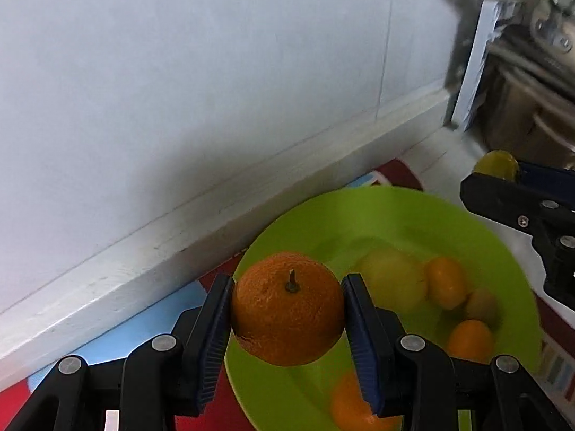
(1) Dragging a cursor across the photo from the left edge to the right edge, which would it pass first, the green apple at (395, 280) or the orange at (289, 299)?
Solution: the orange
(2) With the camera turned upside down around its lens axis, which side of the green apple at (395, 280) would the orange at (289, 299) be on, right or left?
Solution: right
